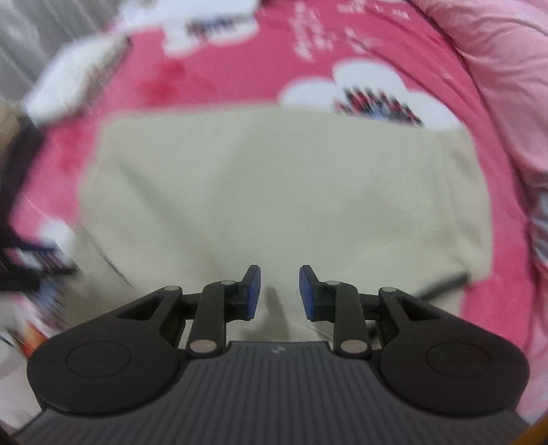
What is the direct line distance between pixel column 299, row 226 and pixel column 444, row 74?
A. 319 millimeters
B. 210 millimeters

A.

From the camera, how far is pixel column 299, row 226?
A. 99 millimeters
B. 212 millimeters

B.

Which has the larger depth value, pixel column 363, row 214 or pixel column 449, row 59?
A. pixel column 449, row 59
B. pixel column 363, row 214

A.

